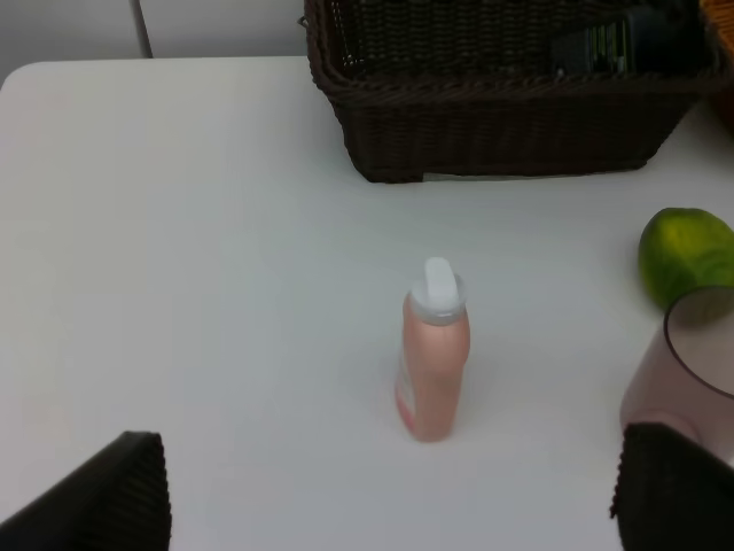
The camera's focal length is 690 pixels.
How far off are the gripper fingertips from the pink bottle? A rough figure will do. About 22cm
